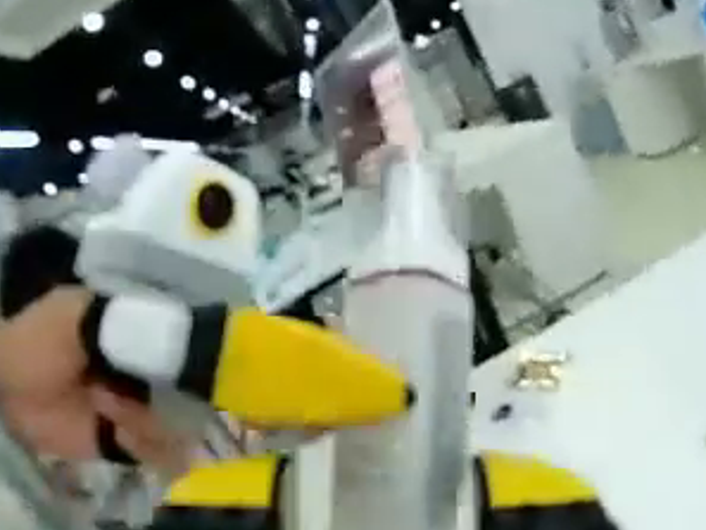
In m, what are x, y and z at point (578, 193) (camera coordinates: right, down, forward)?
(0.955, -0.296, 1.942)

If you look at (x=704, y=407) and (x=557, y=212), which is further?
(x=557, y=212)

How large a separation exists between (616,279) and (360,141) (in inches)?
65.78

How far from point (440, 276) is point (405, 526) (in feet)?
0.200

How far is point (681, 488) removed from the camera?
26.0 cm

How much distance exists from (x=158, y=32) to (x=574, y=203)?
371.9 centimetres

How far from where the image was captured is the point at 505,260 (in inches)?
83.06

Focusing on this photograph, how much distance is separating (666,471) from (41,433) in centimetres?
37.9

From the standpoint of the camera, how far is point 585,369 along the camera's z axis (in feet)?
1.447

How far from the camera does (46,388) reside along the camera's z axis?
0.174m

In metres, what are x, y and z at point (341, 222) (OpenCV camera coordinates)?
(-0.017, -0.061, 0.706)

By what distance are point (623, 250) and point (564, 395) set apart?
203.6cm

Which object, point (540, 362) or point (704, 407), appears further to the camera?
point (540, 362)

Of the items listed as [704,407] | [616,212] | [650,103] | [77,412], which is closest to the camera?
[77,412]

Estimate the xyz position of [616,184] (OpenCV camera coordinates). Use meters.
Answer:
(1.794, -0.537, 3.021)

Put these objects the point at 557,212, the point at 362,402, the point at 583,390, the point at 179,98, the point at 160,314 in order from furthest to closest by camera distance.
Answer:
1. the point at 179,98
2. the point at 557,212
3. the point at 583,390
4. the point at 160,314
5. the point at 362,402

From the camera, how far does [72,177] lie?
5.025 m

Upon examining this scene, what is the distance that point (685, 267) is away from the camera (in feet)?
1.646

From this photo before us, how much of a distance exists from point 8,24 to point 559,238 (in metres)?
3.020

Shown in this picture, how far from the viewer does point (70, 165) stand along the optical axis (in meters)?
4.971

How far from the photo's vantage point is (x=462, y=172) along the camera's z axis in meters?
1.860

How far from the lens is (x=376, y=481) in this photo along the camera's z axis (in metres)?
0.110

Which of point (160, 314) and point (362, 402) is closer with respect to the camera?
point (362, 402)
